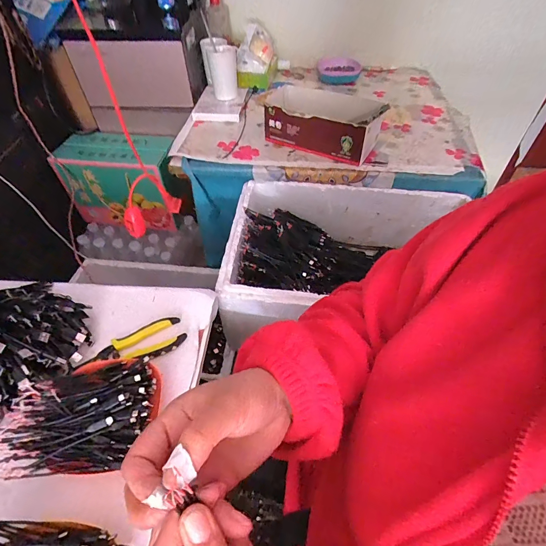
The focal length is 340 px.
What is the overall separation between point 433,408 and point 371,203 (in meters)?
0.623

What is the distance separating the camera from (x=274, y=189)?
790 millimetres

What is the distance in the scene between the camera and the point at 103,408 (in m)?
0.401

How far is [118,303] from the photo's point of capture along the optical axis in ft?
1.811

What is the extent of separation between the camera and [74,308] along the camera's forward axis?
1.719 ft

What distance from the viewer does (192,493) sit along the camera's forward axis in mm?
192

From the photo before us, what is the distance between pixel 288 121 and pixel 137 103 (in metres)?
0.452

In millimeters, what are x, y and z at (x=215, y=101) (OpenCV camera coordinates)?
(-157, -470, 926)

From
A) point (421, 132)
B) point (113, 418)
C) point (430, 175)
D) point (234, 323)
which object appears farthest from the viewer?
point (421, 132)

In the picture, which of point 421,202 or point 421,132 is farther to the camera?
point 421,132

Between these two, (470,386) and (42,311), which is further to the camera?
(42,311)

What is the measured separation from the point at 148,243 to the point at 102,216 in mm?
166

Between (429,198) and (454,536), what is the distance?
2.302 feet

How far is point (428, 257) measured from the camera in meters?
0.264

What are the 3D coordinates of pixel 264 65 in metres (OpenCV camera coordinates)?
(-0.023, -0.581, 0.947)

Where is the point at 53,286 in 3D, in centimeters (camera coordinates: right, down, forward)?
(-37.8, 2.3, 58.1)

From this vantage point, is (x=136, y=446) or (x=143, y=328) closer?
(x=136, y=446)

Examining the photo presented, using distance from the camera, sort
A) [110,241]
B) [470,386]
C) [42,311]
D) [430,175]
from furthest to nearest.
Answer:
1. [110,241]
2. [430,175]
3. [42,311]
4. [470,386]

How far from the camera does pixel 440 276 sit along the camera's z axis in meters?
0.249

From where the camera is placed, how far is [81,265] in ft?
3.193

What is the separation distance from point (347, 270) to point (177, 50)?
672mm

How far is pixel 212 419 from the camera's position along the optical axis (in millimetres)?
211

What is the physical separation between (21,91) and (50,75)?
0.429ft
